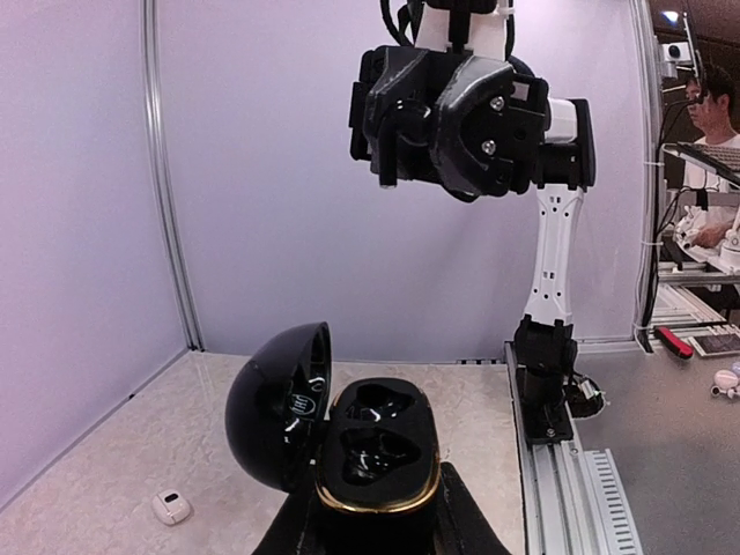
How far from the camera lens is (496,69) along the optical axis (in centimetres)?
15.7

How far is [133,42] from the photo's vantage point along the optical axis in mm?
705

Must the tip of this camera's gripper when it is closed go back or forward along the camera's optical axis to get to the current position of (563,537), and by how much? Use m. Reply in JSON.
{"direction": "forward", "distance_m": 0.252}

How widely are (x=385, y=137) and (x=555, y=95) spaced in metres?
0.665

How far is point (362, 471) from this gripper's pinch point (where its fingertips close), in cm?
2.8

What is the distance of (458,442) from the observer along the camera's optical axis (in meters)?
0.535

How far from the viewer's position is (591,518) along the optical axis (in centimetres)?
35.9

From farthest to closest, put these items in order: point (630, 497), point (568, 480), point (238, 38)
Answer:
1. point (238, 38)
2. point (568, 480)
3. point (630, 497)

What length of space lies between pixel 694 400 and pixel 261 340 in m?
0.894

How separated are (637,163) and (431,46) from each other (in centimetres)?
65.0

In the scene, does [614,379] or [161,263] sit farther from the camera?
[161,263]

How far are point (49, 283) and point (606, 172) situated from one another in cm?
102.1

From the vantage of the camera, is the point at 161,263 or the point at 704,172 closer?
the point at 704,172

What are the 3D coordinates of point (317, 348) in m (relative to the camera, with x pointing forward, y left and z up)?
(0.100, 0.013, -0.017)

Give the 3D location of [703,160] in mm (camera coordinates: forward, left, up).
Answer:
(491, -542, 192)

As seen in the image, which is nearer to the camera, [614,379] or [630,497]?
[630,497]

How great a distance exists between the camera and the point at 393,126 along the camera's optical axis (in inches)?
5.17

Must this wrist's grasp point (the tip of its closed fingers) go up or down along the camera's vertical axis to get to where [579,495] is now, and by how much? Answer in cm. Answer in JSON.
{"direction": "down", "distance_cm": 20.9}

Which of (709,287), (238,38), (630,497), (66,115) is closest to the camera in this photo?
(630,497)

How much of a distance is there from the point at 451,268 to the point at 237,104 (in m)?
0.550

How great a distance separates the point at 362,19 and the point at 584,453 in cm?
80.9

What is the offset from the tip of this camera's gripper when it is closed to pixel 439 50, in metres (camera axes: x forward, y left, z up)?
(0.101, -0.036, 0.174)

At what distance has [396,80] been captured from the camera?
14.2 cm

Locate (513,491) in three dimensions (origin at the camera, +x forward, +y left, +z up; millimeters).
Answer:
(430, -174, -260)

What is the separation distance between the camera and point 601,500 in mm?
380

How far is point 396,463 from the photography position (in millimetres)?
73

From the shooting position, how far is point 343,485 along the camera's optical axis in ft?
0.215
